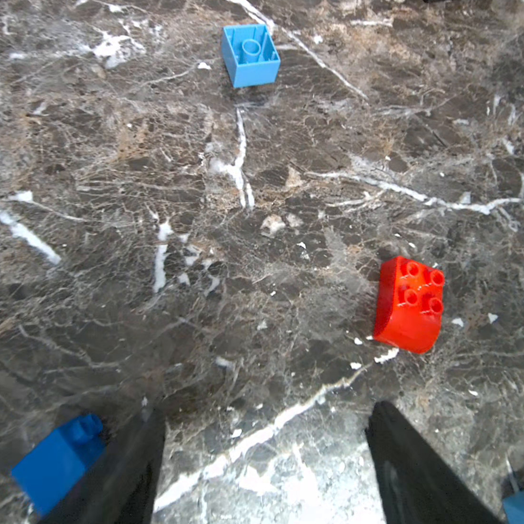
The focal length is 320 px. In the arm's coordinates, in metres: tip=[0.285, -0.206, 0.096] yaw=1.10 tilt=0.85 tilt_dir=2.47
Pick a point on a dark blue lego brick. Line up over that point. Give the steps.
Dark blue lego brick: pixel (62, 456)
Going straight down, the gripper lands at: (228, 393)
Offset right in the picture ≈ -0.067 m
Offset up in the picture ≈ -0.017 m
Picture right, in the arm's axes = (cos(yaw), sin(yaw)) = (cos(1.10), sin(1.10)) = (0.454, 0.891)
Picture up, in the arm's axes = (-sin(yaw), cos(yaw)) = (-0.891, 0.454)
Move = offset right × picture right + offset up × picture up = -0.067 × (0.454, 0.891) + (-0.017) × (-0.891, 0.454) = (-0.015, -0.067) m
Target = tip + move = (0.285, -0.206) + (-0.015, -0.067) = (0.270, -0.273) m
Length of the move = √((-0.015)² + (-0.067)²) = 0.069 m
Lined up before the move (within 0.02 m)? 0.069 ≥ 0.02, so no
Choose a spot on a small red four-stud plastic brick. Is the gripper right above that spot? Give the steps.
Small red four-stud plastic brick: pixel (410, 288)
Going straight down, the gripper lands at: (228, 393)
Offset right in the picture ≈ 0.104 m
Offset up in the picture ≈ 0.053 m
Picture right, in the arm's axes = (cos(yaw), sin(yaw)) = (cos(1.10), sin(1.10)) = (0.454, 0.891)
Picture up, in the arm's axes = (-sin(yaw), cos(yaw)) = (-0.891, 0.454)
Move = offset right × picture right + offset up × picture up = 0.104 × (0.454, 0.891) + 0.053 × (-0.891, 0.454) = (0.000, 0.117) m
Target = tip + move = (0.285, -0.206) + (0.000, 0.117) = (0.285, -0.089) m
Length of the move = √(0.000² + 0.117²) = 0.117 m
Lined up (within 0.02 m)? 0.117 ≥ 0.02, so no
